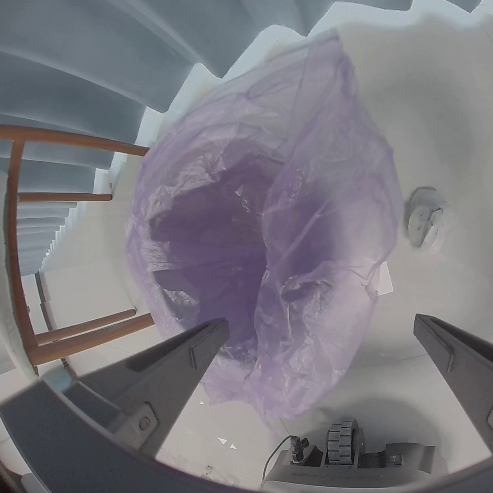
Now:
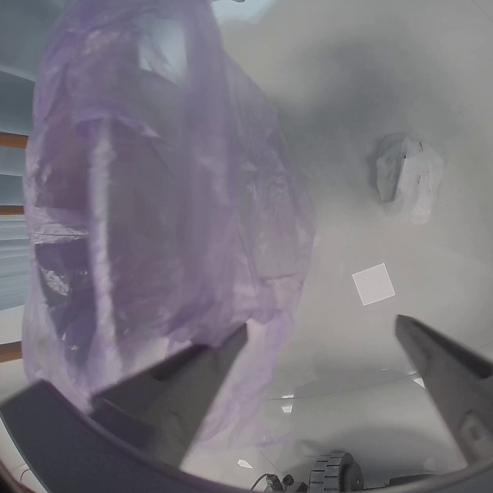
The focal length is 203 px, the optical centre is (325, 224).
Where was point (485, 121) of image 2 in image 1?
[491, 183]
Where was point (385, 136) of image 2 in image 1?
[417, 188]
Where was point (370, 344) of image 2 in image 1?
[385, 333]
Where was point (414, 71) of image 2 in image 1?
[446, 135]
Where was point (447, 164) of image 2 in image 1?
[456, 213]
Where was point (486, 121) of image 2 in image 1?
[492, 182]
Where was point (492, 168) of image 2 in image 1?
[488, 219]
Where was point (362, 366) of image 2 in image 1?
[377, 349]
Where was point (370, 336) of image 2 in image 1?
[386, 327]
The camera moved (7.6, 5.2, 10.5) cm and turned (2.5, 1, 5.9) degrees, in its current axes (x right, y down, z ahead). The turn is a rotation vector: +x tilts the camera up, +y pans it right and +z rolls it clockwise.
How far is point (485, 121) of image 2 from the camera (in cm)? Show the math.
Match in image 1: (491, 183)
Lens distortion: too large to triangulate
Estimated depth: about 23.2 cm
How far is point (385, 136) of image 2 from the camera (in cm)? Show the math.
Match in image 1: (417, 188)
Lens distortion: too large to triangulate
Estimated depth: about 25.7 cm
